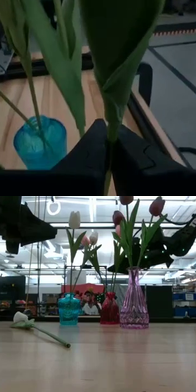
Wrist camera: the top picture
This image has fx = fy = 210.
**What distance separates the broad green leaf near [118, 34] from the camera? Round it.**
Looks like 7 centimetres.

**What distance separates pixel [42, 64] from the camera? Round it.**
Looks like 57 centimetres.

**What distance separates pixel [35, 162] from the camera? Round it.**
Looks like 26 centimetres.

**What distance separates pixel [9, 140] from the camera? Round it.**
Looks like 37 centimetres.

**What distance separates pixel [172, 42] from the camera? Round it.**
Looks like 282 centimetres.

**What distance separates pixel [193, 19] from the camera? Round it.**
Looks like 359 centimetres.

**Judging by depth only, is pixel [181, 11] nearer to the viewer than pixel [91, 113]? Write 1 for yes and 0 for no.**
0

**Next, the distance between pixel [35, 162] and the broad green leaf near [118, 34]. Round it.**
About 24 centimetres.

